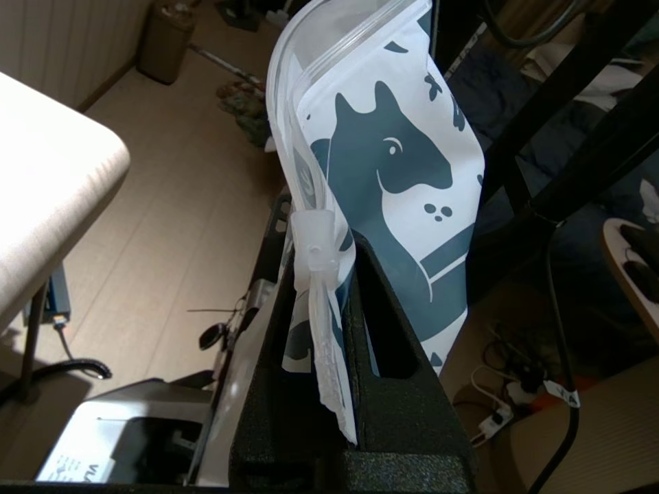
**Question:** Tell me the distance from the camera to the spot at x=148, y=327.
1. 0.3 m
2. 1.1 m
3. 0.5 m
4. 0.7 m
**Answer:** 2.

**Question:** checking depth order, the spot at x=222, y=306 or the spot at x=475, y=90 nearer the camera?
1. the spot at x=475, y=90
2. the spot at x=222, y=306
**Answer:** 2.

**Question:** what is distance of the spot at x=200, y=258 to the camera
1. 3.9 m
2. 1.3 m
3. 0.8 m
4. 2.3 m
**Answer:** 2.

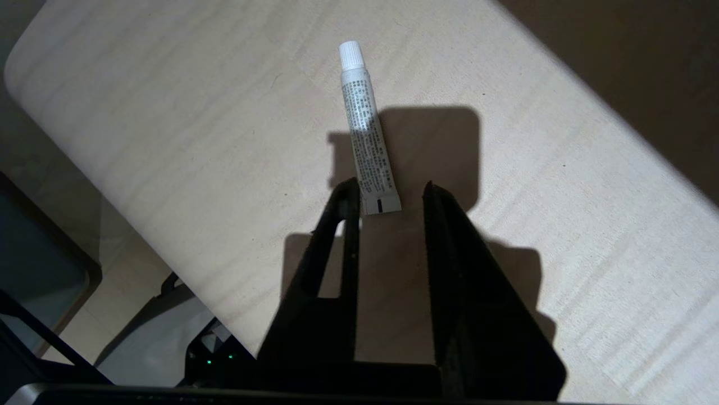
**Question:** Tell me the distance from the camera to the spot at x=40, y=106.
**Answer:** 0.2 m

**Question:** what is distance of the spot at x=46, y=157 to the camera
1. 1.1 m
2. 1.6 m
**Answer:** 1.

